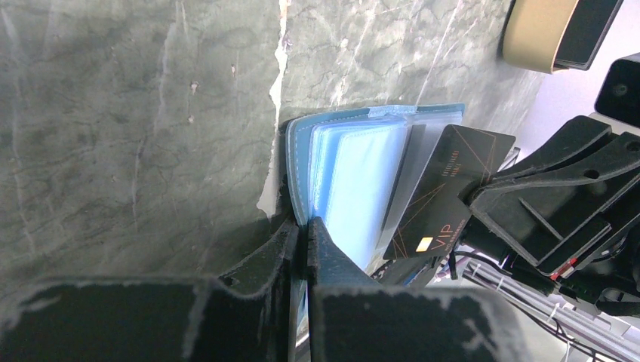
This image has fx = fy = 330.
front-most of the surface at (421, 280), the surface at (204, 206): the surface at (204, 206)
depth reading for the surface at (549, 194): 20 centimeters
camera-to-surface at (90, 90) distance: 7 centimeters
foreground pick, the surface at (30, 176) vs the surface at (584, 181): the surface at (30, 176)
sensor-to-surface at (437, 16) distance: 18 centimeters
